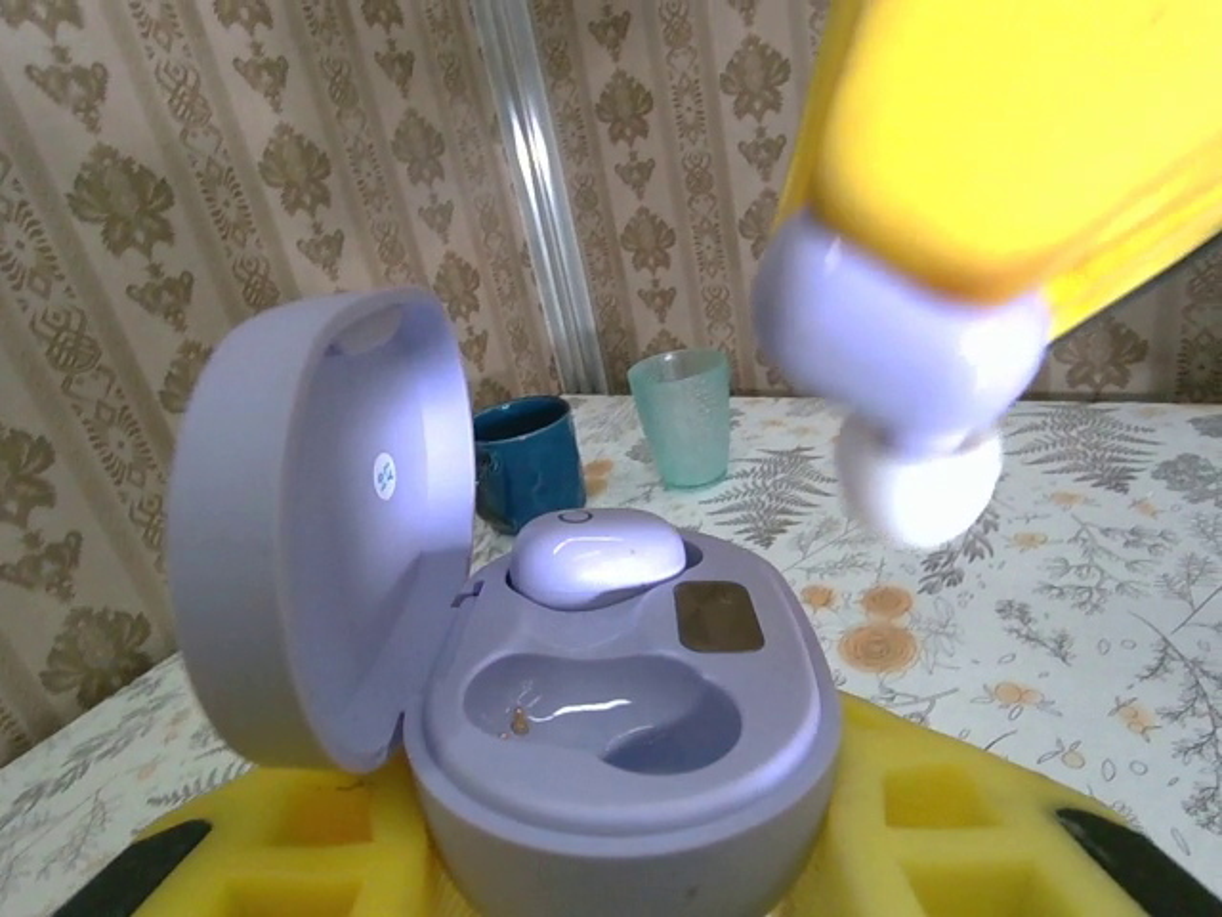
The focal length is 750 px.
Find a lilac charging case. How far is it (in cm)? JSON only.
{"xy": [325, 581], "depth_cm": 6.5}
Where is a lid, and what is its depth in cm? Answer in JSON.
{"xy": [325, 476], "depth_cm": 6.8}
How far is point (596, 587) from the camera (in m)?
0.082
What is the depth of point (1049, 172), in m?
0.043
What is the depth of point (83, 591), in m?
0.488
